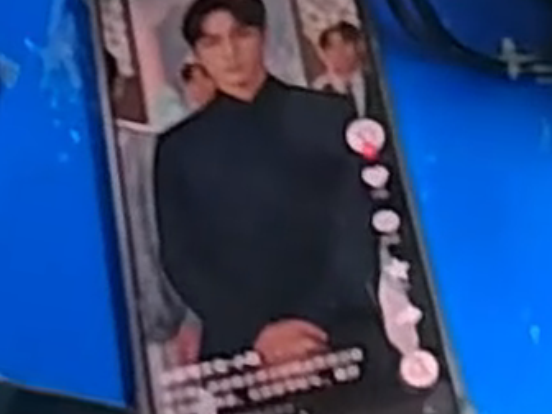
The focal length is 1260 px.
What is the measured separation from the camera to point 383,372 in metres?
0.299

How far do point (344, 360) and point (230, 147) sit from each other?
6.7 centimetres

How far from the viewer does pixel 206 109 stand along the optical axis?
33.8cm

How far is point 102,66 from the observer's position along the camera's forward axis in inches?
13.70

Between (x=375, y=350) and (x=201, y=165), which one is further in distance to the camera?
(x=201, y=165)

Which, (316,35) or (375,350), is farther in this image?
(316,35)

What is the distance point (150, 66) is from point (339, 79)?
5.1 centimetres

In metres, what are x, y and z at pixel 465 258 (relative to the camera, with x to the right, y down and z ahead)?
(0.048, 0.013, 0.316)

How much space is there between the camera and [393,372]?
0.299 meters

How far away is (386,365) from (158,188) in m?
0.077

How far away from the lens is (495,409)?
0.979 feet

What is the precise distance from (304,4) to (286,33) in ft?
0.035

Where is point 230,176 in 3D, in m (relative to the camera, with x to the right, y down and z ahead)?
(-0.011, -0.008, 0.328)

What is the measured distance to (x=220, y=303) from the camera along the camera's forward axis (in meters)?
0.313

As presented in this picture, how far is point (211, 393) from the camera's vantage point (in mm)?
304

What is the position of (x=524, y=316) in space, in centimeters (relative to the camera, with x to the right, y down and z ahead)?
(6.2, 2.7, 30.9)

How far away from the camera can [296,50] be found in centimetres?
34.1

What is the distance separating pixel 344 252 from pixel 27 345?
8.4 centimetres

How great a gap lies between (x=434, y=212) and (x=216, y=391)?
72 millimetres

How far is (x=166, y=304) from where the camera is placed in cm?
31.5
